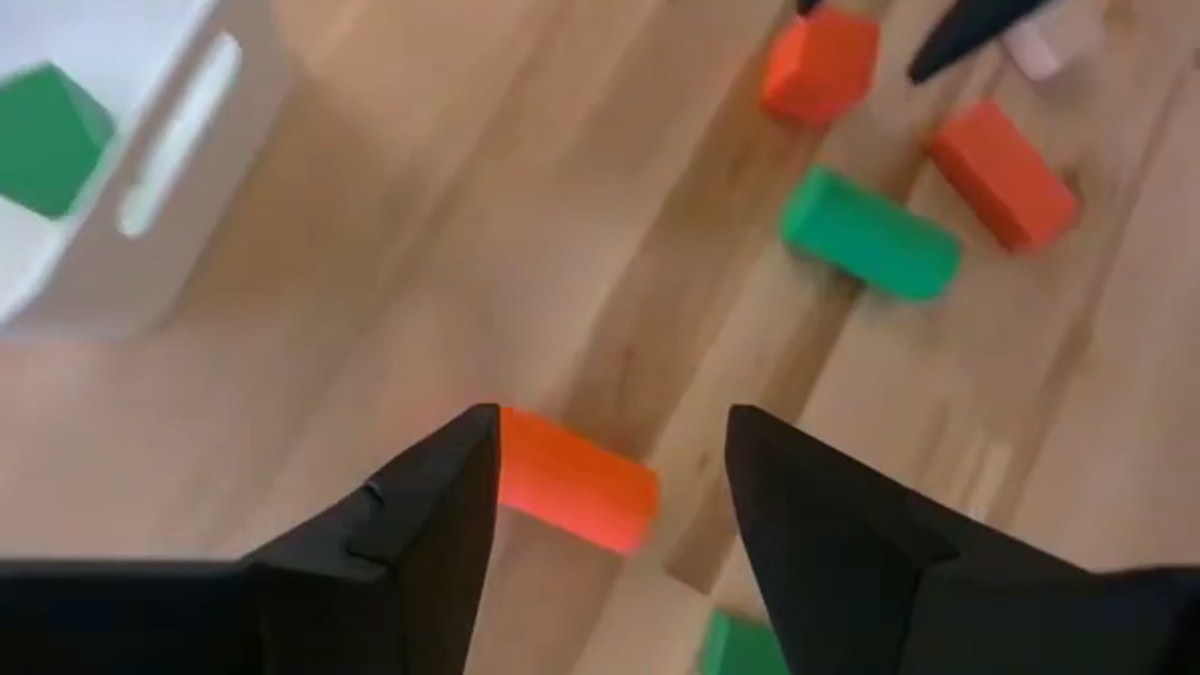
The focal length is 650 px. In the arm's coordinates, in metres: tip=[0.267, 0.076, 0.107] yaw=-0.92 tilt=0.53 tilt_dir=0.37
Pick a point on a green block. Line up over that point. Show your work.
Green block: at (32, 138)
Where the gripper would land: (549, 432)
Gap right in the picture ≈ -0.153 m
Gap up in the picture ≈ 0.084 m
Picture right, in the arm's axes = (cos(yaw), sin(yaw)) = (cos(-0.92), sin(-0.92)) = (0.606, -0.796)
Picture up, in the arm's axes = (-sin(yaw), cos(yaw)) = (0.796, 0.606)
Move = gap right * picture right + gap up * picture up = -0.153 * (0.606, -0.796) + 0.084 * (0.796, 0.606) = (-0.026, 0.173) m
Goal = tip + move = (0.267, 0.076) + (-0.026, 0.173) = (0.241, 0.249) m
Distance to move = sqrt((-0.026)^2 + 0.173^2) = 0.175 m
Lined up already (within 0.02 m)? 0.175 >= 0.02, so no
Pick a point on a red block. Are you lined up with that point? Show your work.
Red block: at (572, 484)
Where the gripper would land: (549, 432)
Gap right in the picture ≈ 0.007 m
Gap up in the picture ≈ -0.015 m
Picture right, in the arm's axes = (cos(yaw), sin(yaw)) = (cos(-0.92), sin(-0.92)) = (0.606, -0.796)
Picture up, in the arm's axes = (-sin(yaw), cos(yaw)) = (0.796, 0.606)
Move = gap right * picture right + gap up * picture up = 0.007 * (0.606, -0.796) + (-0.015) * (0.796, 0.606) = (-0.008, -0.015) m
Goal = tip + move = (0.267, 0.076) + (-0.008, -0.015) = (0.259, 0.061) m
Distance to move = sqrt((-0.008)^2 + (-0.015)^2) = 0.017 m
Lined up (within 0.02 m)? 0.017 < 0.02, so yes
